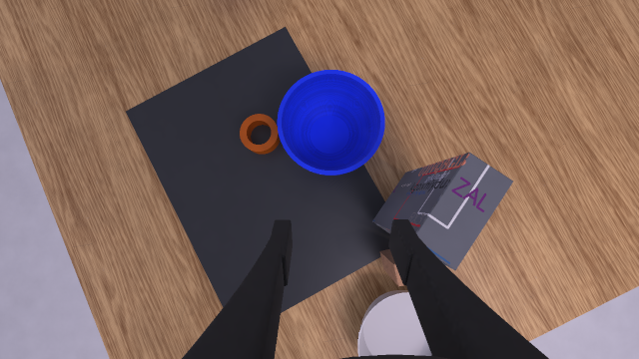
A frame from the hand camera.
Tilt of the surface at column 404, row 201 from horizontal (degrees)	90 deg
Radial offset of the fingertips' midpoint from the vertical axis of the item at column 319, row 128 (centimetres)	10 cm
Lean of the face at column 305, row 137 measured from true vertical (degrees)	47 deg
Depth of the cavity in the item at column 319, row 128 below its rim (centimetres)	6 cm
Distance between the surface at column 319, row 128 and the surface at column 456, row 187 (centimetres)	20 cm
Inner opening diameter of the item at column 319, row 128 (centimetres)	11 cm
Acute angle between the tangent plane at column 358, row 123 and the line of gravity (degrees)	41 deg
